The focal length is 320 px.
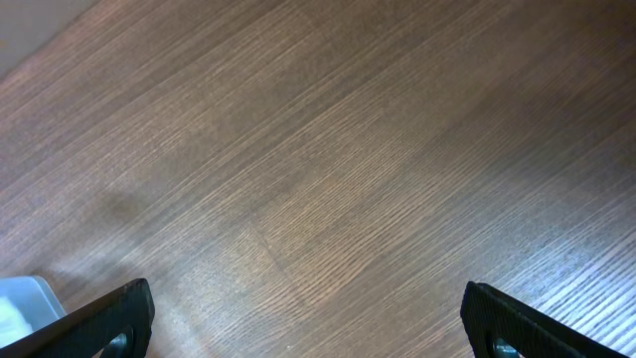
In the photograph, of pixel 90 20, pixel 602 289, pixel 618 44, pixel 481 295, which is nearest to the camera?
pixel 481 295

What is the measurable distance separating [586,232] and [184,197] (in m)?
0.374

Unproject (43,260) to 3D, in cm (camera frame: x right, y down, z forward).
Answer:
(-26.9, 8.1, 31.5)

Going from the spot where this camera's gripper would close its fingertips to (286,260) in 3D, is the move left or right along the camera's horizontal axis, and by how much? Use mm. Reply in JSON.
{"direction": "left", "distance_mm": 26}

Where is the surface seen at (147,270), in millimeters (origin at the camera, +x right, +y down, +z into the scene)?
(-161, 89, 308)

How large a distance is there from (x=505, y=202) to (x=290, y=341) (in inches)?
9.22

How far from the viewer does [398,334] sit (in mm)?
287

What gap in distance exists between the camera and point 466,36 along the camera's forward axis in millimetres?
315

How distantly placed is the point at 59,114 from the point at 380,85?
0.331 m

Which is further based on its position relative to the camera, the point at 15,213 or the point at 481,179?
the point at 15,213

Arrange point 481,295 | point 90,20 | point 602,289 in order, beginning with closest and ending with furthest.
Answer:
1. point 481,295
2. point 602,289
3. point 90,20

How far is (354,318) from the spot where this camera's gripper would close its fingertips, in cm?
22.0

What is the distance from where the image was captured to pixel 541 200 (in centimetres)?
29.3

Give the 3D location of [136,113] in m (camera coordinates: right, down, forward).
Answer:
(-0.182, -0.065, 0.327)

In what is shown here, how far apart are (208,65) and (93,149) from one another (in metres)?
0.144

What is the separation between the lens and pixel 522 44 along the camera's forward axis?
31.0cm

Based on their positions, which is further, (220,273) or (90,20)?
(90,20)

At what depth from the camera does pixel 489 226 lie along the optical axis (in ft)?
0.961

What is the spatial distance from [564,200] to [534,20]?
176mm

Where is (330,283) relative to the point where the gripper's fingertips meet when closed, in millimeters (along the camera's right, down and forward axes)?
(14, 63, 201)

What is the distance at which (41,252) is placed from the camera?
0.316 m

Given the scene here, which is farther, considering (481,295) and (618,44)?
(618,44)

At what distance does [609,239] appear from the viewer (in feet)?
0.935

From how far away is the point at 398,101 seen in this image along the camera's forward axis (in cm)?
31.2

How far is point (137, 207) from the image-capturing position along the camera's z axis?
315mm

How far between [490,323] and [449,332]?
0.239 meters

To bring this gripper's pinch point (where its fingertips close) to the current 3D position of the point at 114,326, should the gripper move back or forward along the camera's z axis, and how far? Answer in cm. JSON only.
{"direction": "back", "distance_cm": 1.9}
